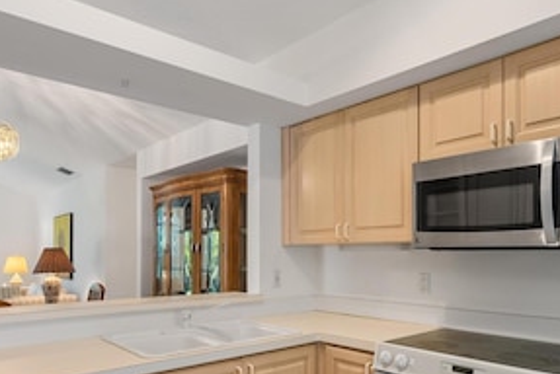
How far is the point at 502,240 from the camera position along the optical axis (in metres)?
1.68

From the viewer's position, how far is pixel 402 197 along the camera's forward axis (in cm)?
213

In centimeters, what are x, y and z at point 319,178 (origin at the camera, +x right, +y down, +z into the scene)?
(22, -1, 257)

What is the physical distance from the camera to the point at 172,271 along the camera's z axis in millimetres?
4330

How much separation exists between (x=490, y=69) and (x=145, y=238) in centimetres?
406

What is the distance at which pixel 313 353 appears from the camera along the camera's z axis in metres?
1.99

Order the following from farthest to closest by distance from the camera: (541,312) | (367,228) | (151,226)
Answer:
(151,226)
(367,228)
(541,312)

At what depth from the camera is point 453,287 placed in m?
2.18

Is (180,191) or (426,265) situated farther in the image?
(180,191)

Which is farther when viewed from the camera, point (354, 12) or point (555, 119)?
point (354, 12)

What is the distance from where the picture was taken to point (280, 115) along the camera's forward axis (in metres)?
2.66

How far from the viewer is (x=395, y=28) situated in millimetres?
2136

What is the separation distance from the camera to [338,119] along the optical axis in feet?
8.29

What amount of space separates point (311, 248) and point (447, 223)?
1.14 metres

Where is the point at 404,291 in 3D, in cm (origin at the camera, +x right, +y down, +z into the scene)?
(69, 61, 238)

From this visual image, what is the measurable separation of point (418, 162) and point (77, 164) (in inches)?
194

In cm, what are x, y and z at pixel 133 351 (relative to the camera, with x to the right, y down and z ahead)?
(-57, 65, 161)

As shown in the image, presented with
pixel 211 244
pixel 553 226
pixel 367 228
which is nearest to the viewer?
pixel 553 226

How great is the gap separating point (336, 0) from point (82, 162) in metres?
4.36

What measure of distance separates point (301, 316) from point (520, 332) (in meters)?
1.15

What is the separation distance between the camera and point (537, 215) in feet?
5.25

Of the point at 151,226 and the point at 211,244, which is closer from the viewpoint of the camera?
the point at 211,244

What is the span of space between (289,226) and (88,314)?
1.26 metres
